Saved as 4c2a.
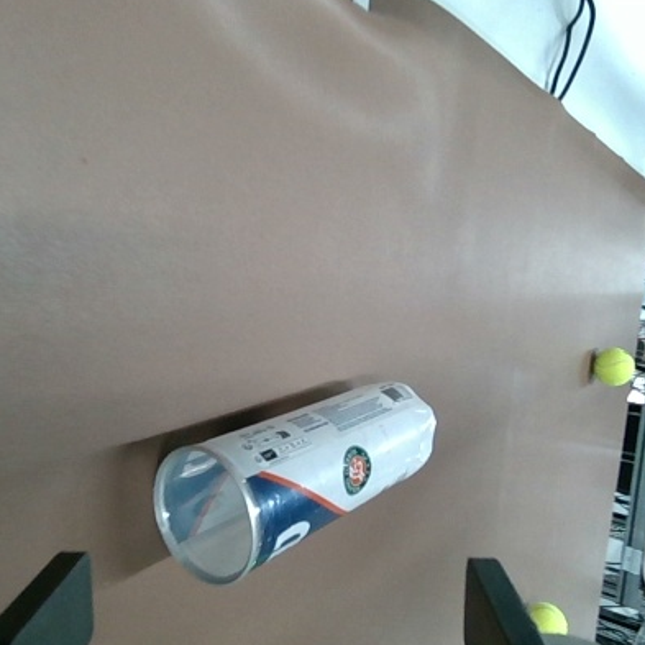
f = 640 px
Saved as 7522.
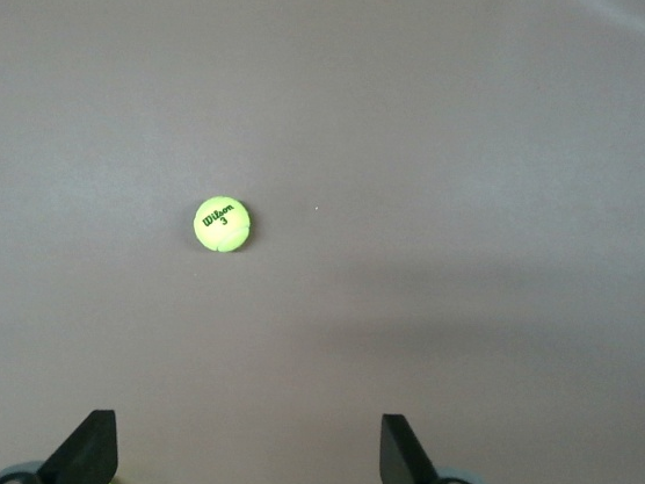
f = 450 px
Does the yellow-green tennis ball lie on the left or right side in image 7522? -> left
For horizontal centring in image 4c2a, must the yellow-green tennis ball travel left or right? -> left
